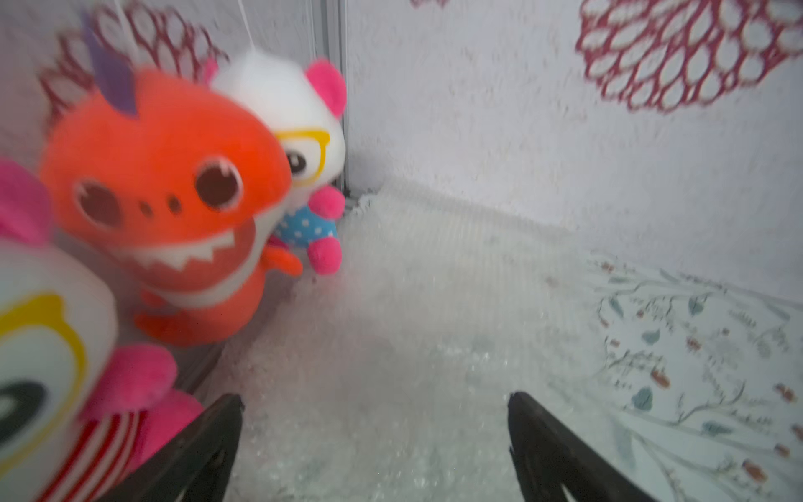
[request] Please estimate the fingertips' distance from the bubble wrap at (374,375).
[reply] 16.4 cm
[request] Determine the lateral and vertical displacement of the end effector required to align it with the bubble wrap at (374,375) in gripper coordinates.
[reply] 1.1 cm left, 11.9 cm down
